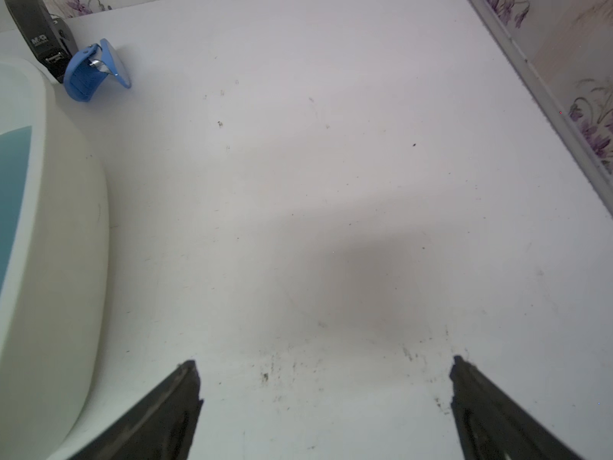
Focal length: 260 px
the storage box at (58, 238) lateral displacement relative to the gripper: 143 mm left.
forward distance from the fingertips along the approach axis to the storage box at (58, 238): 60 mm.
hand-cam up/down offset from the gripper axis to the storage box at (58, 238): 21 mm up.
